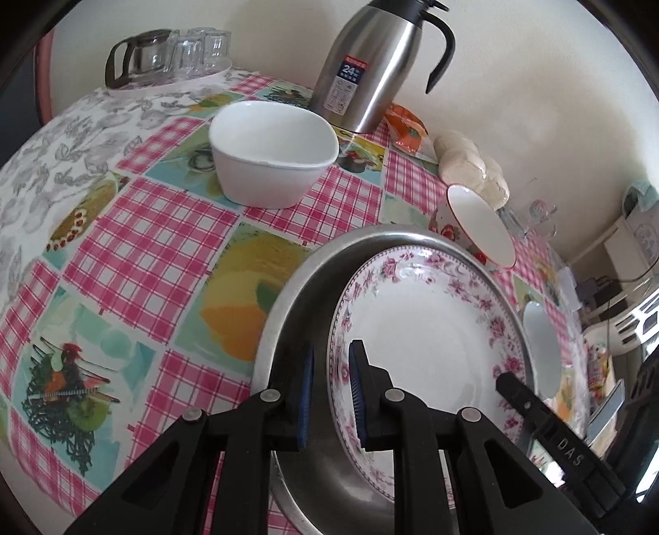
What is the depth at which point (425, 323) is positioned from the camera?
0.177 metres

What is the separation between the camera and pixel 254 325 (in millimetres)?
167

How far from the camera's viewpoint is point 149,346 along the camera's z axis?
131 mm

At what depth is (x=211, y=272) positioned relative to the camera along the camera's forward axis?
0.564 feet

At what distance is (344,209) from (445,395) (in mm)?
196

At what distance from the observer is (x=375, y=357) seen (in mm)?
150

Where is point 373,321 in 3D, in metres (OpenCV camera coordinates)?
(0.029, 0.024, 0.158)

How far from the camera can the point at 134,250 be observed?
0.154 m

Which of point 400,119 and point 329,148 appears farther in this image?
point 400,119

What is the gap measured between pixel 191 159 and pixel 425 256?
0.245 metres

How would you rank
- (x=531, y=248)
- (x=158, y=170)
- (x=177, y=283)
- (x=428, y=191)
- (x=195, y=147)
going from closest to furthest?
(x=177, y=283), (x=158, y=170), (x=195, y=147), (x=428, y=191), (x=531, y=248)

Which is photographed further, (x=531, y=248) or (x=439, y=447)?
(x=531, y=248)

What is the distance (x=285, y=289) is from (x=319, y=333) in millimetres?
28

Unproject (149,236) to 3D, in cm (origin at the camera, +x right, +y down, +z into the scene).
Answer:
(-14.5, -3.8, 16.4)

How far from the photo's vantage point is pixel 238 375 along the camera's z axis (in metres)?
0.147

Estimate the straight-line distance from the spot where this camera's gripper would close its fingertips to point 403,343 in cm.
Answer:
6.2

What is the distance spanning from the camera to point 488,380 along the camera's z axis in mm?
171

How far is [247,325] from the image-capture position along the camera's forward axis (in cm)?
16.4

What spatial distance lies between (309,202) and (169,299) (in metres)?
0.156

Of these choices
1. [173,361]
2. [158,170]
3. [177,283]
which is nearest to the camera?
[173,361]

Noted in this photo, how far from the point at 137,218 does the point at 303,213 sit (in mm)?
154

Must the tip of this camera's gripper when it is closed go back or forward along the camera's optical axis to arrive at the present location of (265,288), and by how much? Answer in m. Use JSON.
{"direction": "forward", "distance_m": 0.052}

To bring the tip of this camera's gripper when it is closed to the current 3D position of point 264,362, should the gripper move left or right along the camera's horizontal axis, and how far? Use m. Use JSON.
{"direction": "left", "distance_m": 0.027}

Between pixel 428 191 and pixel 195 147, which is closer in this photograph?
pixel 195 147

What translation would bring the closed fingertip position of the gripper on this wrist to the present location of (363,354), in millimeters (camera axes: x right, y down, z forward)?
(15, -4, -24)

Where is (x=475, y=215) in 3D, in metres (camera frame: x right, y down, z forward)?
(0.186, -0.085, 0.273)

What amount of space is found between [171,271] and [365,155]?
287 mm
